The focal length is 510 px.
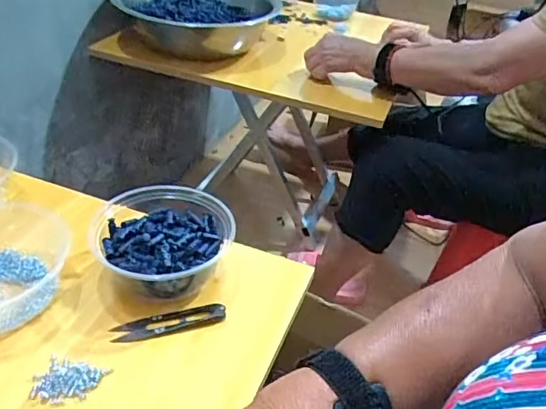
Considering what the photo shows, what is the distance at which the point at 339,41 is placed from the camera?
923 millimetres

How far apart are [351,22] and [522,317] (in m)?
1.12

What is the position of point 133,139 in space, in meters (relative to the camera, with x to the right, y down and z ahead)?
(-0.340, -0.159, 1.238)

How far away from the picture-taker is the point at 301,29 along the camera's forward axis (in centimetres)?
117.7

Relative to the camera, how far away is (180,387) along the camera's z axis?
435 millimetres

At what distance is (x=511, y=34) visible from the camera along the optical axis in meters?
0.80

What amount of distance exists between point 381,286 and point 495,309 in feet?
2.94

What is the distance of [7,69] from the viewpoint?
0.91 m

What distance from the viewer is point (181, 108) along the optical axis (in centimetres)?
140.7

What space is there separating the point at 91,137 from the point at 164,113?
0.26 metres

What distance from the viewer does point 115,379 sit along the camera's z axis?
42.4 centimetres

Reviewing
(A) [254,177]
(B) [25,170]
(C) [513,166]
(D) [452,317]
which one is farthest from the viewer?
(A) [254,177]

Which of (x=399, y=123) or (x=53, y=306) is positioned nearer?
(x=53, y=306)

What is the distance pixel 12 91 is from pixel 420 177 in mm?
761

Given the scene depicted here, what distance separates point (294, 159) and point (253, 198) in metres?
0.23

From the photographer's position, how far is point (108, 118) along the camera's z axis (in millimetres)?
1148

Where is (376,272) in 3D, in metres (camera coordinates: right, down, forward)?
(0.243, 0.159, 1.198)

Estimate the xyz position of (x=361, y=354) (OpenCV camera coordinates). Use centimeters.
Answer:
(5.6, 9.5, 32.3)

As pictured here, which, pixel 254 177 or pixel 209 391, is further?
pixel 254 177

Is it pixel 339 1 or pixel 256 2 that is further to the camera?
pixel 339 1

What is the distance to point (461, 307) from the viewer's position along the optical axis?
324mm

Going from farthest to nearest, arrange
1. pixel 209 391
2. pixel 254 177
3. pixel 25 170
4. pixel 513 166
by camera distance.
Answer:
pixel 254 177 > pixel 25 170 > pixel 513 166 > pixel 209 391

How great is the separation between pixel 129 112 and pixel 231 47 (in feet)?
1.03
